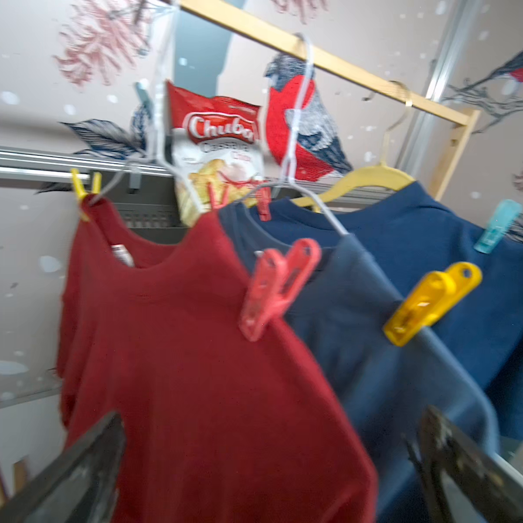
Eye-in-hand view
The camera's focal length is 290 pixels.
[request] Suppose someone exchanges the positions of the yellow clothespin located at (440, 289) and the red clothespin located at (280, 273); where would the yellow clothespin located at (440, 289) sit relative to the red clothespin located at (280, 273) in the photo, left or right?
[1] right
[2] left
[reply] 2
[request] If the red clothespin located at (280, 273) tows the yellow clothespin located at (440, 289) behind it, which way is the pair heading in the image, left or right?
[1] right
[2] left
[reply] 2
